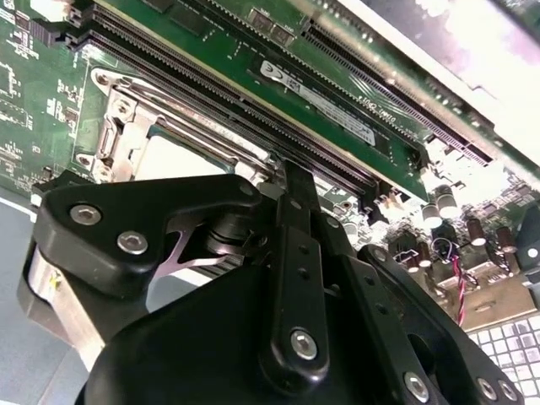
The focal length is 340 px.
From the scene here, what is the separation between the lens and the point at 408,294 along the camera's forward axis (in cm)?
10.1

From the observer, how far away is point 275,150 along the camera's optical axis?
147 mm

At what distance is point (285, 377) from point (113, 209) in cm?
5.2

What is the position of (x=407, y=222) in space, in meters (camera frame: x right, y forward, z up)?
(0.072, 0.173, -0.011)

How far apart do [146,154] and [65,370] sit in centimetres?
12.5

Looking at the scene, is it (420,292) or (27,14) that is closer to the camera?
(420,292)

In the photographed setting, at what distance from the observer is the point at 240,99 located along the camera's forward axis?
13.1 centimetres

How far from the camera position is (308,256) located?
3.47 inches

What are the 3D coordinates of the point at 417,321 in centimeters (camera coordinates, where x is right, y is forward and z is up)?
(4.3, 9.5, -3.5)

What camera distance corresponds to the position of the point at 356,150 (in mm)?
110

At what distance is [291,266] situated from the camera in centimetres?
8.1

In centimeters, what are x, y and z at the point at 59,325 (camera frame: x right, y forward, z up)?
(-4.9, 7.8, -2.9)

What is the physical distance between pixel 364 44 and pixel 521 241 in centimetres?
16.4

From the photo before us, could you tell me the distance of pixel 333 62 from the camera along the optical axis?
12.0 cm

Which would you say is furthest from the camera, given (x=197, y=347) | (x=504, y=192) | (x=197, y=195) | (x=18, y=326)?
(x=18, y=326)

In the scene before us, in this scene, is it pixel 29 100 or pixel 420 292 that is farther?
pixel 29 100

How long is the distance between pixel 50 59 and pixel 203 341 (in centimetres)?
13.8

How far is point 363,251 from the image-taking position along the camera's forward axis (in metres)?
0.117

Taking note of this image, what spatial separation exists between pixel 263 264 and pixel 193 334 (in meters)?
0.033

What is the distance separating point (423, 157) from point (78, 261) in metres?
0.123

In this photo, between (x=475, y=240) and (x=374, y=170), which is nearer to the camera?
(x=374, y=170)

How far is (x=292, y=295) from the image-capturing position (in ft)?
0.237

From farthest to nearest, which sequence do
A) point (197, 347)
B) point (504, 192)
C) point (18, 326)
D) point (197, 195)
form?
point (18, 326) > point (504, 192) > point (197, 195) > point (197, 347)
